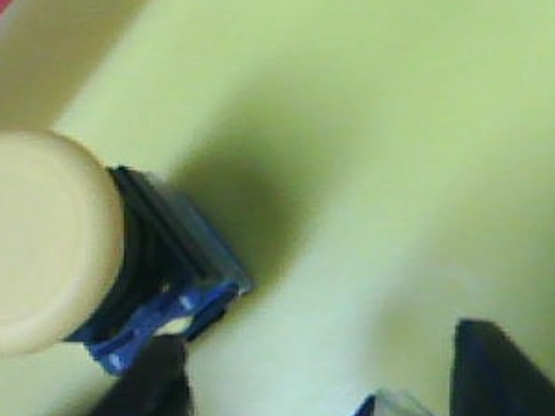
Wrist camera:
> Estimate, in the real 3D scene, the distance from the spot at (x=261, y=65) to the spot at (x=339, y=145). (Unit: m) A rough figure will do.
0.03 m
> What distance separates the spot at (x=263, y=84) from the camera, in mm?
228 mm
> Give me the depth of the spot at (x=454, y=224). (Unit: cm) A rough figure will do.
21 cm
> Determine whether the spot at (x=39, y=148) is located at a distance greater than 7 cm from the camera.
Yes
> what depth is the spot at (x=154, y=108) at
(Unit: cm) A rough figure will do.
24 cm
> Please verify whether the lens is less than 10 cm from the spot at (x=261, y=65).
No
